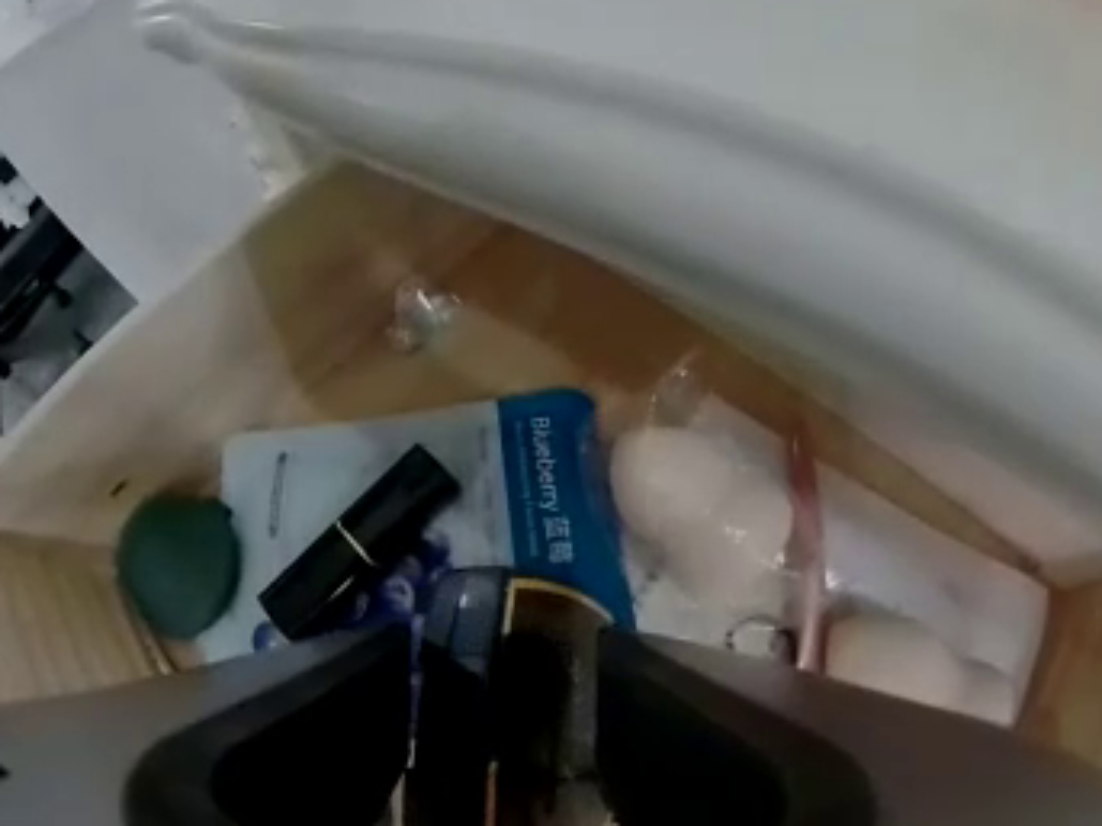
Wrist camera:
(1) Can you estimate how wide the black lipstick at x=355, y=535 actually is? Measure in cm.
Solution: 2.4 centimetres
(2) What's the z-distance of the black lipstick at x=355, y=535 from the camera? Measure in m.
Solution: 0.144 metres
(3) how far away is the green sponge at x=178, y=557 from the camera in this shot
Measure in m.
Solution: 0.152 metres
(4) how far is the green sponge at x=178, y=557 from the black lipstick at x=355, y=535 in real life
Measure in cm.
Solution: 7.3 centimetres
